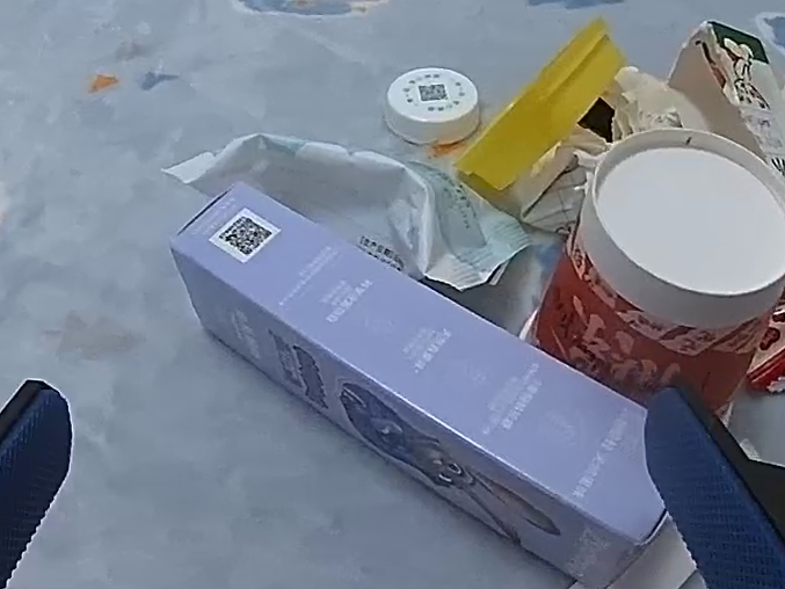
Would swinging the camera right bring the yellow lid closer to the middle of the image?
A: yes B: no
=> A: yes
If this photo were flipped top-to-bottom, on which side of centre would the yellow lid be: right or left?
A: right B: left
=> A: right
